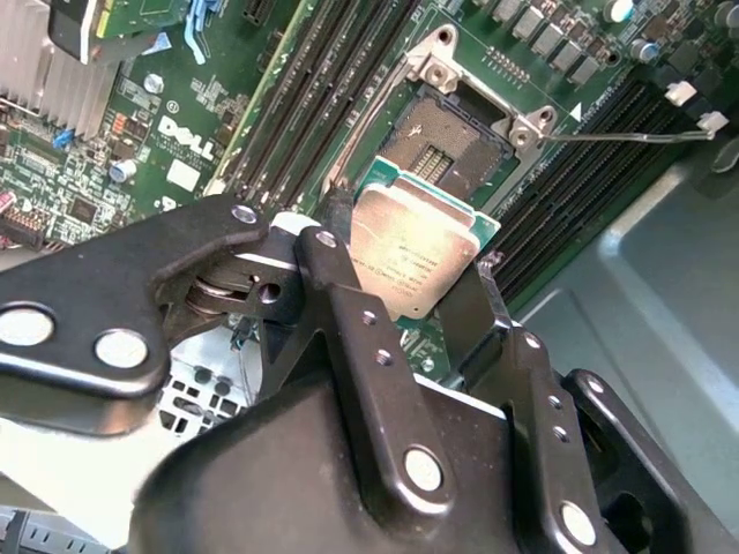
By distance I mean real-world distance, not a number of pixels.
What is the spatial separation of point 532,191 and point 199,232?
0.17m

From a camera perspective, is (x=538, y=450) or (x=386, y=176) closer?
(x=538, y=450)

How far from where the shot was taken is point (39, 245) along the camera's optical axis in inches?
9.26

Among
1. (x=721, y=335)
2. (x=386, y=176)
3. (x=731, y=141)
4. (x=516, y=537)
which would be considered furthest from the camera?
(x=731, y=141)

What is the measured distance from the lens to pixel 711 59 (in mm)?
184

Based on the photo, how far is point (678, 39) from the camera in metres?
0.18

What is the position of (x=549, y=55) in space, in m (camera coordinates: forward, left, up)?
(0.183, -0.073, 0.088)

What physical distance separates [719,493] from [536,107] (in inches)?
6.03

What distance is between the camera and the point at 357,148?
0.21 meters

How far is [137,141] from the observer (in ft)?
0.68

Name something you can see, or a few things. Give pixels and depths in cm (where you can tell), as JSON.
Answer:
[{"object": "cpu", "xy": [418, 255], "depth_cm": 14.5}, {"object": "thin locking lever", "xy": [625, 136]}]

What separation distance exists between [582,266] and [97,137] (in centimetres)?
24.1

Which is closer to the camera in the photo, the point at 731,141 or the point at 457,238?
the point at 457,238

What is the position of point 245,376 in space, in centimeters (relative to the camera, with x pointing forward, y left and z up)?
(30.9, 8.3, -6.9)

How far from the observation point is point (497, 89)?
0.633 ft

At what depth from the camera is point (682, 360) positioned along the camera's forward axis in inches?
6.39

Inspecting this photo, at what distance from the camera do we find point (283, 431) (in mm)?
62

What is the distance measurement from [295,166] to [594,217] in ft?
0.48
